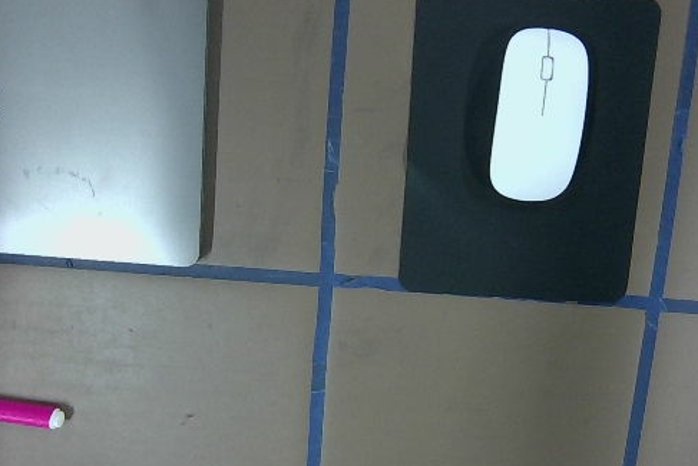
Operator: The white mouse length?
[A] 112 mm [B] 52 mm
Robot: [A] 112 mm
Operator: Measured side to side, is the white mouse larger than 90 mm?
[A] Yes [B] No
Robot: [B] No
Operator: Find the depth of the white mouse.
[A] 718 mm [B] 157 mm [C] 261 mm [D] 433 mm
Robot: [D] 433 mm
